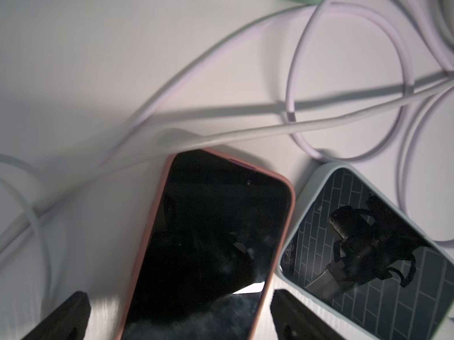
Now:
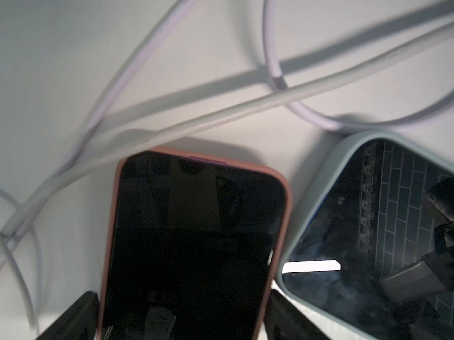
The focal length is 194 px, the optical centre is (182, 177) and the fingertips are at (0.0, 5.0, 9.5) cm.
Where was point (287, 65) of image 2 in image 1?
[297, 104]
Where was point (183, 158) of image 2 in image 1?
[223, 160]
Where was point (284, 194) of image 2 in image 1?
[290, 197]
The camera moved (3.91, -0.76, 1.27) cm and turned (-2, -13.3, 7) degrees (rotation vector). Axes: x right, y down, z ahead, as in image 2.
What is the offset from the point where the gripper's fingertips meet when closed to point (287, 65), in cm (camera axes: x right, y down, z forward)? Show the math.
Same point in image 1: (297, 104)
Lens distortion: small
With the camera's turn undone = (297, 104) rotated by (2, 13.3, -7) degrees = (358, 62)
Shift in x = 358 − 287 = 71 px
Pixels from centre = 358 − 182 = 176 px
Depth = (focal length × move right − pixels from centre × move ahead) ÷ shift = (194 × 3.91 − 176 × 1.27) ÷ 71 = (758.54 − 223.52) ÷ 71 = 535.02 ÷ 71 = 7.5 cm
Right of the camera ≈ 4.1 cm
Down from the camera ≈ -4.1 cm
Offset = (right, down, depth) − fingertips = (4.1, -4.1, 7.5) − (0.0, 5.0, 9.5) = (4.1, -9.1, -2.0) cm
Between the fingers? no
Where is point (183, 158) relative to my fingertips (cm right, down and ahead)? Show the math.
Same point in image 1: (223, 160)
Lens distortion: small
With the camera's turn undone = (223, 160) rotated by (2, 13.3, -7) degrees = (270, 143)
Shift in x = 270 − 183 = 87 px
Pixels from centre = 270 − 182 = 88 px
Depth = (focal length × move right − pixels from centre × move ahead) ÷ shift = (194 × 3.91 − 88 × 1.27) ÷ 87 = (758.54 − 111.76) ÷ 87 = 646.78 ÷ 87 = 7.4 cm
Right of the camera = (x − centre x) × depth ÷ focal length = (183 − 182) × 7.4 ÷ 194 = 0.0 cm
Down from the camera = (y − centre y) × depth ÷ focal length = (158 − 177) × 7.4 ÷ 194 = -0.7 cm
Offset = (right, down, depth) − fingertips = (0.0, -0.7, 7.4) − (0.0, 5.0, 9.5) = (0.0, -5.7, -2.1) cm
Between the fingers? no
